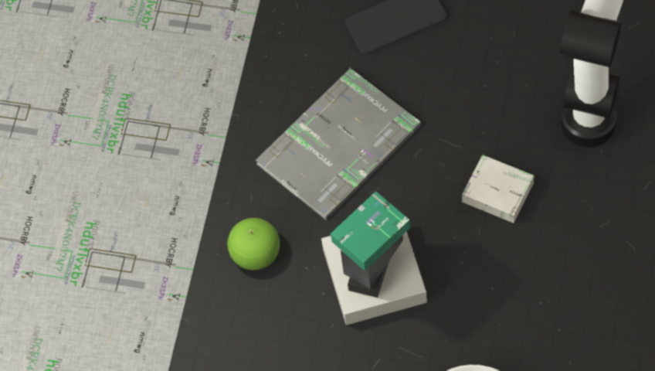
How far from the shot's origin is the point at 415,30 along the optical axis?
2.987 metres

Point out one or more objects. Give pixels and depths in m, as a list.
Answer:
- box (370,230): 2.650 m

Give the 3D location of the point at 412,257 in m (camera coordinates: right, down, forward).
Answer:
(0.122, 0.104, 2.774)

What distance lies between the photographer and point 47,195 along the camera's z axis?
12.085 ft

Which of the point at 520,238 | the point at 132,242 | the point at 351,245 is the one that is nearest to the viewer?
the point at 351,245

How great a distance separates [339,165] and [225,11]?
1.043m

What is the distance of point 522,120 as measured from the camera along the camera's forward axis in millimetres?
2910

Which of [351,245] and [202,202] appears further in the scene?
[202,202]

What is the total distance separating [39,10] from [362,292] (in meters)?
1.393

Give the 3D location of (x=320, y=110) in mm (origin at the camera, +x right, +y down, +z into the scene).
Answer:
(-11, -115, 2927)

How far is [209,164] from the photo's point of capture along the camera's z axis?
369.2 cm

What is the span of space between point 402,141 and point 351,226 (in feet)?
0.923

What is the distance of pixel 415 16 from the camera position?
9.835 feet

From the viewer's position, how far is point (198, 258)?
9.317ft

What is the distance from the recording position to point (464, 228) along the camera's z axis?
283.4cm

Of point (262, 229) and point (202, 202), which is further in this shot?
point (202, 202)

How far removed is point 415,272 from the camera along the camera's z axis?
2763 millimetres

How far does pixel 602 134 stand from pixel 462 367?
1.407 ft
